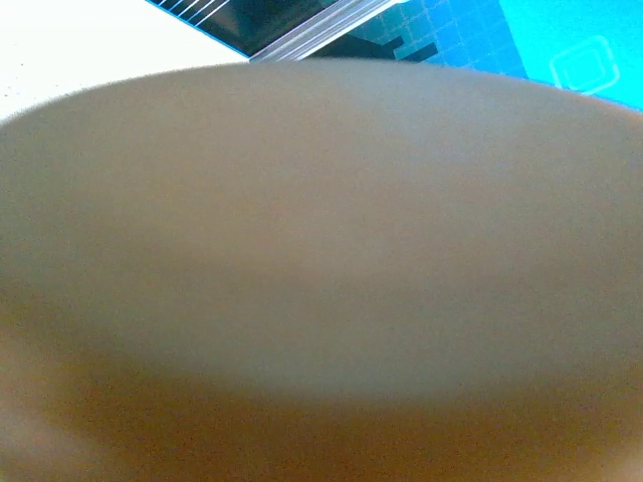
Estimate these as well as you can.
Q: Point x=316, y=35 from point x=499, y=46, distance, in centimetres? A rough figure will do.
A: 31
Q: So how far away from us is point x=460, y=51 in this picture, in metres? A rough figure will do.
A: 0.62
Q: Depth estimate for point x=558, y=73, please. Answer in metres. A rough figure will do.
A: 0.57
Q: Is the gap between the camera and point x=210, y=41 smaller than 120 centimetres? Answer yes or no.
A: yes
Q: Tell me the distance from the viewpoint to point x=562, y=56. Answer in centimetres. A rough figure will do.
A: 57
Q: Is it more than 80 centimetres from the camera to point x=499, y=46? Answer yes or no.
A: no
